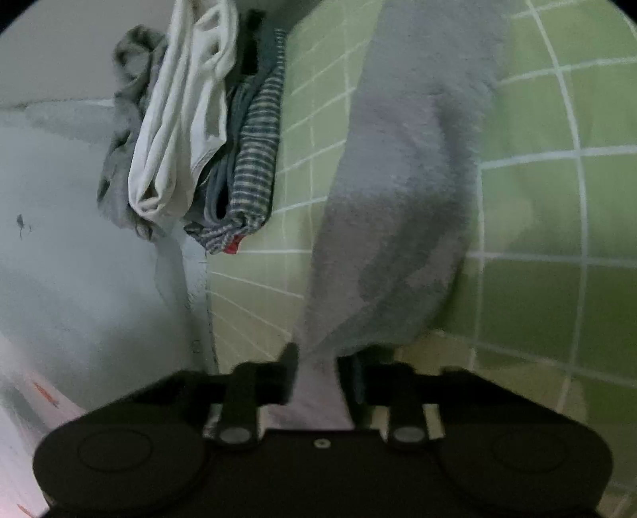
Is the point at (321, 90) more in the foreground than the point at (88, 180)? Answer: yes
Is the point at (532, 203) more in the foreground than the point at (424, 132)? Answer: yes
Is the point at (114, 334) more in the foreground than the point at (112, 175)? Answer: no
